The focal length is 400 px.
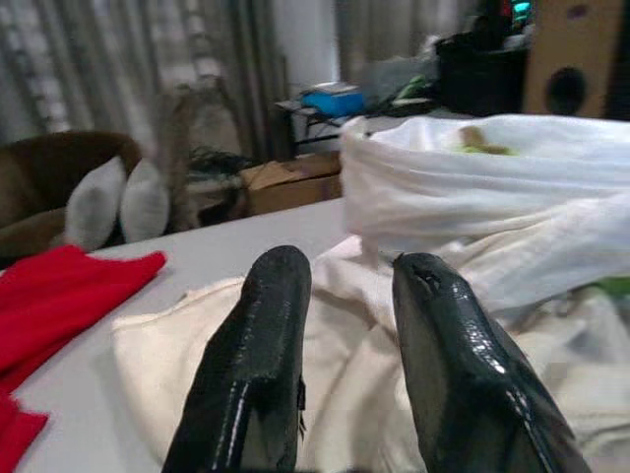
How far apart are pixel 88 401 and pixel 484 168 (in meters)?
0.342

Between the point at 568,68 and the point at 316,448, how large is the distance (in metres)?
1.010

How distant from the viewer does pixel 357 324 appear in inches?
11.03

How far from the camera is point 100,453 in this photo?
27.7 cm

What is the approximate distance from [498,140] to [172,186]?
1105mm

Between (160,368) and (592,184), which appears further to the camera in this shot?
(160,368)

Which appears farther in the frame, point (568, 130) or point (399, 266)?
point (568, 130)

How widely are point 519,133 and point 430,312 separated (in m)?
0.262

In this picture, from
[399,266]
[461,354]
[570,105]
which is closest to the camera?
[461,354]

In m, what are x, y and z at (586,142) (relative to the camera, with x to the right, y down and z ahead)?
(0.182, -0.064, 0.266)

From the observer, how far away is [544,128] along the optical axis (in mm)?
277

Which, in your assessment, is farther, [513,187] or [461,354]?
[513,187]

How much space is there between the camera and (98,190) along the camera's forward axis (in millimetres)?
1148

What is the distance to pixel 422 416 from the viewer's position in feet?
0.249

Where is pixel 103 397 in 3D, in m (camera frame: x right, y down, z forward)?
(-0.175, 0.132, 0.324)

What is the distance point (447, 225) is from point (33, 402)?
0.353 meters

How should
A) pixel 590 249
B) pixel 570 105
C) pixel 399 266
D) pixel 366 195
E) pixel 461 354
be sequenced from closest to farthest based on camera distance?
1. pixel 461 354
2. pixel 399 266
3. pixel 590 249
4. pixel 366 195
5. pixel 570 105

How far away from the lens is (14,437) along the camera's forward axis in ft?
0.926

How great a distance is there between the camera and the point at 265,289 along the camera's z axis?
0.251ft

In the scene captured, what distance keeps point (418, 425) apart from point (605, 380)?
149mm

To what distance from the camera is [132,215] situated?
3.881 ft

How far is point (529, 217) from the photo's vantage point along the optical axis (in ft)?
0.643

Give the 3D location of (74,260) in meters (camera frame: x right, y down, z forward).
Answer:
(-0.306, 0.030, 0.498)
